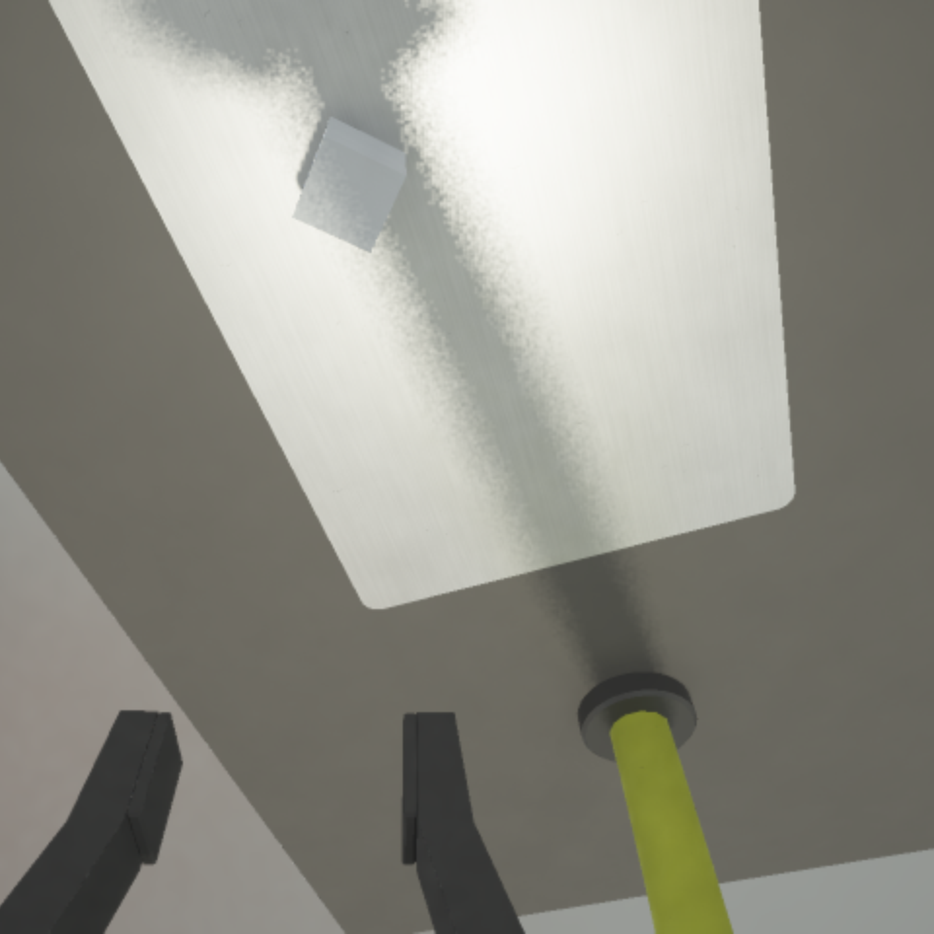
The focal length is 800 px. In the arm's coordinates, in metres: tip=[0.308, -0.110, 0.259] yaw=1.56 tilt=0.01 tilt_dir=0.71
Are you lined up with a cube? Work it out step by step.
Cube: pixel (351, 185)
Spot straight below the gripper: (360, 224)
Gap right in the picture: about -0.004 m
Gap up in the picture: about 0.017 m
Picture right, in the arm's axes = (cos(yaw), sin(yaw)) = (cos(1.56), sin(1.56)) = (0.011, 1.000)
Picture up, in the arm's axes = (-sin(yaw), cos(yaw)) = (-1.000, 0.011)
Move = gap right * picture right + gap up * picture up = -0.004 * (0.011, 1.000) + 0.017 * (-1.000, 0.011) = (-0.017, -0.004) m
Target = tip + move = (0.308, -0.110) + (-0.017, -0.004) = (0.291, -0.114) m
Distance to move = sqrt((-0.017)^2 + (-0.004)^2) = 0.017 m
Lined up (within 0.02 m)? 0.017 < 0.02, so yes
